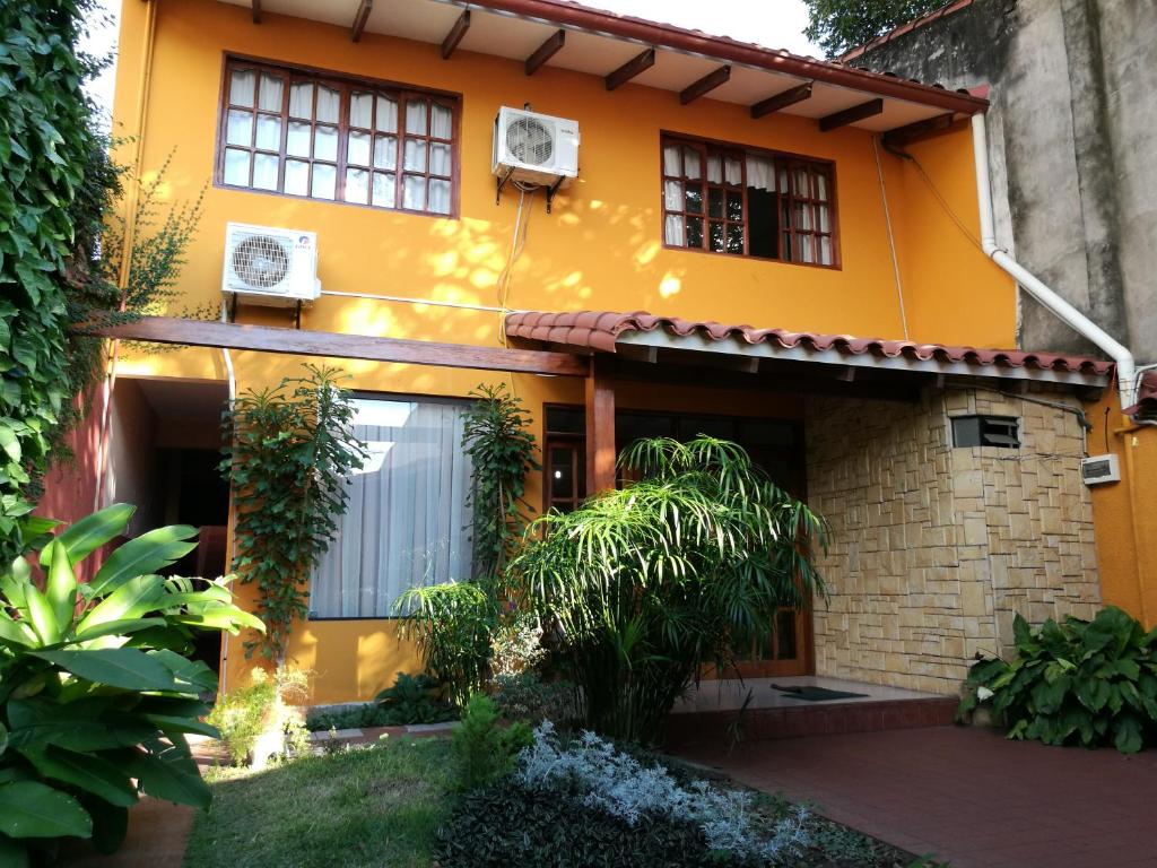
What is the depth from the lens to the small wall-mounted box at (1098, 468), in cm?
770.1
